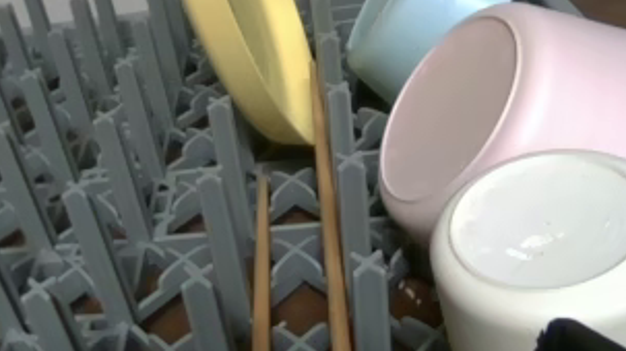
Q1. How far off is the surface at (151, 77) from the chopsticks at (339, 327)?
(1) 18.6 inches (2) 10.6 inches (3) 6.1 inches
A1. (2)

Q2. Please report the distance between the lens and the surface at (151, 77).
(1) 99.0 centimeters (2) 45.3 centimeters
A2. (2)

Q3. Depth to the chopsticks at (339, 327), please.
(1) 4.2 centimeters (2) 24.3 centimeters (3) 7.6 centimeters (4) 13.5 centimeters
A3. (2)

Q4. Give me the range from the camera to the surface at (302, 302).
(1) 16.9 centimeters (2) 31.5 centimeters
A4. (2)

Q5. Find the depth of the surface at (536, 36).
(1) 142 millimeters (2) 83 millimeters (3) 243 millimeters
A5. (3)

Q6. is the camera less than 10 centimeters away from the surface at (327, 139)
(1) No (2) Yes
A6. (1)

